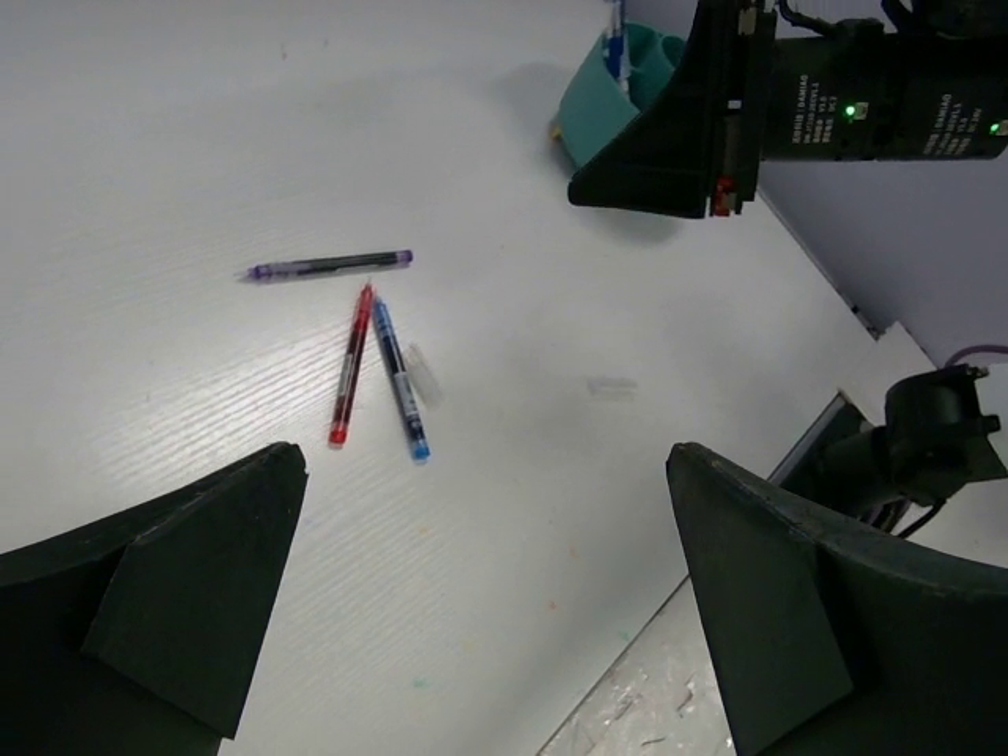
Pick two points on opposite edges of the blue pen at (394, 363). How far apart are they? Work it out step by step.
Physical span ≈ 11.6 cm
Endpoints: (375, 298), (423, 460)
Span in the image = √((423 − 375)² + (460 − 298)²) = 169 px
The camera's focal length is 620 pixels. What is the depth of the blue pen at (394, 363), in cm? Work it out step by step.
Distance from the camera = focal length × physical span ÷ span in the image = 620 × 11.6 ÷ 169 = 42.6 cm
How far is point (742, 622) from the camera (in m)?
0.11
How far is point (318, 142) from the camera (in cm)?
45.6
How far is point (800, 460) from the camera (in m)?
0.56
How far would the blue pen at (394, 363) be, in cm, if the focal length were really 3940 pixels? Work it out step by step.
Distance from the camera = focal length × physical span ÷ span in the image = 3940 × 11.6 ÷ 169 = 270.4 cm
